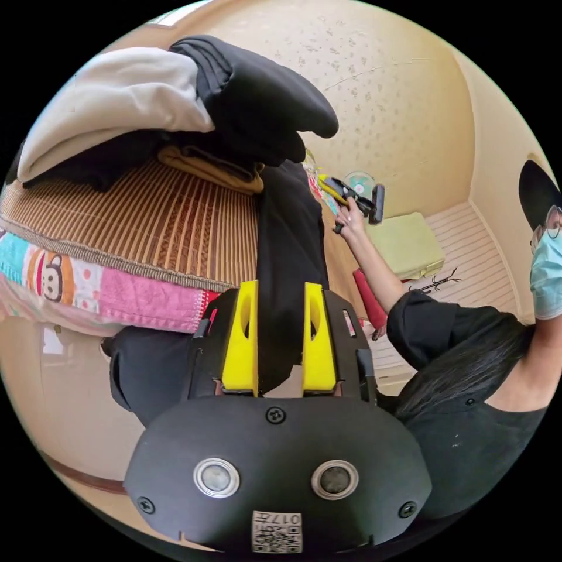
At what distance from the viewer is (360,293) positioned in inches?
35.66

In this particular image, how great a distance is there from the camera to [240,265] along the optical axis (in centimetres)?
25.8

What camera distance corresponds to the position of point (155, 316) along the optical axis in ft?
0.503

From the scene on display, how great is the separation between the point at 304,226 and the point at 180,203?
0.355 metres

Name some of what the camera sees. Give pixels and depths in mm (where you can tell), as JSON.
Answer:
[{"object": "black pants", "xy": [289, 252], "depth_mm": 363}, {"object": "patchwork sheet", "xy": [117, 286]}, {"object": "woven mat", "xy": [146, 222], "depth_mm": 157}]

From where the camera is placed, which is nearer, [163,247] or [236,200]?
[163,247]

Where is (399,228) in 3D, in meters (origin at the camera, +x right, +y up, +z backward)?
(1.835, 0.931, -2.146)

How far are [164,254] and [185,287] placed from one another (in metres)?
0.049

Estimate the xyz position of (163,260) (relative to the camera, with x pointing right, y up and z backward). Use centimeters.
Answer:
(-14.2, 3.2, -16.4)

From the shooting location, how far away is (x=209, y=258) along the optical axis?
0.714 feet

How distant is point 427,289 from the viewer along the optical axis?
2012mm

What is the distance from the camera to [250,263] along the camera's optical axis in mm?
276

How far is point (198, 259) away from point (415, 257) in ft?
9.086

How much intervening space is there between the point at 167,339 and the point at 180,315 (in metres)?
0.039

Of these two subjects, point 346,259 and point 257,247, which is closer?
point 257,247

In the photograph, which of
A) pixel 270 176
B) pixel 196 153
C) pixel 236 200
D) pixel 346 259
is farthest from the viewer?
pixel 346 259

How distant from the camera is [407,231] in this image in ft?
6.836

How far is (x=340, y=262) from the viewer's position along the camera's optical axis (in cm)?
77.2
